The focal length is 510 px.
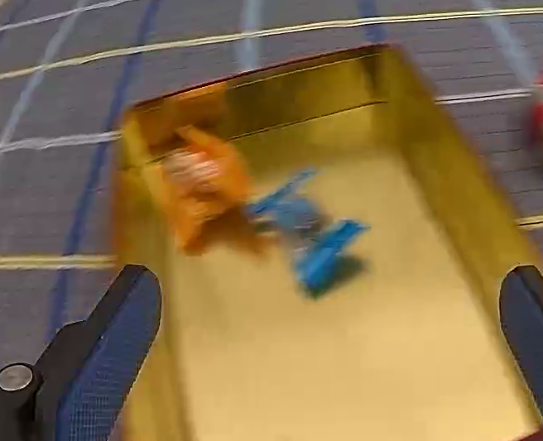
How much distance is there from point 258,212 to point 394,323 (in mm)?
94

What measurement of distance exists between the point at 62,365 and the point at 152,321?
0.104 feet

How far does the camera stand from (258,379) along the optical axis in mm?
235

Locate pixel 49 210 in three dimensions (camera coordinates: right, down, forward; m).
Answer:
(-0.150, -0.002, 0.323)

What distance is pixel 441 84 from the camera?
0.335 m

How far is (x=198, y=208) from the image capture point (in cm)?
28.1

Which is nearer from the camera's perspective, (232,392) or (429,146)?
(232,392)

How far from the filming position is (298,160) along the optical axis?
1.026 ft

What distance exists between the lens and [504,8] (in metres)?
0.382

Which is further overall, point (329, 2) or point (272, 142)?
point (329, 2)

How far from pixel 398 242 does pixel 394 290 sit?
0.098ft

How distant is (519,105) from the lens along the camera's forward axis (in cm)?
31.0

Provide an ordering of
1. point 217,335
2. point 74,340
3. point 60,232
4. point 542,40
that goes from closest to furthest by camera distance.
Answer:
point 74,340 → point 217,335 → point 60,232 → point 542,40

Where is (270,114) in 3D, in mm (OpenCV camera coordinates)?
(-1, -67, 321)

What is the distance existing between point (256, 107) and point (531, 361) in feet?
0.831

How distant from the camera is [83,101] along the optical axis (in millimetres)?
393

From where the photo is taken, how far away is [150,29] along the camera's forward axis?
44.8cm

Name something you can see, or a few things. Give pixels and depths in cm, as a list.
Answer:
- orange packet (203,183): 27.4 cm
- gold tin (418,154): 29.5 cm
